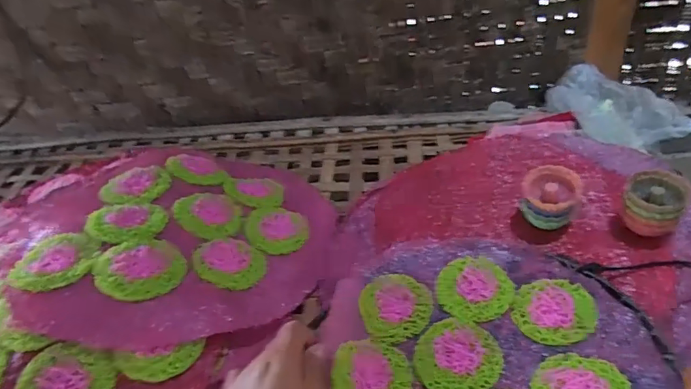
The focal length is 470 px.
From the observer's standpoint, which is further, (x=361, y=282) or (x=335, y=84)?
(x=335, y=84)

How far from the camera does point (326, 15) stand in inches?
37.31

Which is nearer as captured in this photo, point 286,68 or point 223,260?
point 223,260

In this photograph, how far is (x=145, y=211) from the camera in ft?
1.92

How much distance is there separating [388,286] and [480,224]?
5.77 inches

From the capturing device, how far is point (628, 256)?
48.4 centimetres

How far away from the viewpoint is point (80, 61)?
3.464 feet

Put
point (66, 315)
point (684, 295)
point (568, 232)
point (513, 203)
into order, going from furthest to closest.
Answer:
point (513, 203) → point (568, 232) → point (66, 315) → point (684, 295)

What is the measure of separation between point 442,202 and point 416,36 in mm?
487

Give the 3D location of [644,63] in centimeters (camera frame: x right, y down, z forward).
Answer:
(64.0, -28.0, 97.6)

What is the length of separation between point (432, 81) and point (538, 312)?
686 millimetres

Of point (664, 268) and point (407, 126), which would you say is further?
point (407, 126)

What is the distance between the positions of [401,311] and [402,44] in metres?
0.65

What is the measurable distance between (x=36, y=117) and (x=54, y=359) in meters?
0.83

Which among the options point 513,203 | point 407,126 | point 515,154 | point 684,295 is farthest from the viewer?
point 407,126

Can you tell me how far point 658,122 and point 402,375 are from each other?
52.2 cm

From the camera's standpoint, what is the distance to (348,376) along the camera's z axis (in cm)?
41.4

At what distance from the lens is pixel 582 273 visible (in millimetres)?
473

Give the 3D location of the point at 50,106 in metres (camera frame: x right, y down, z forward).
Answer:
(-0.636, -0.188, 1.112)

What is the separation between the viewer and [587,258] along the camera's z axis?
49.6 centimetres

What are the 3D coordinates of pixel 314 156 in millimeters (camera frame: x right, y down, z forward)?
(-46, -58, 752)

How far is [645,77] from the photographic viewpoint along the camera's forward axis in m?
0.98

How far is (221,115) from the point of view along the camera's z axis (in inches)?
44.24
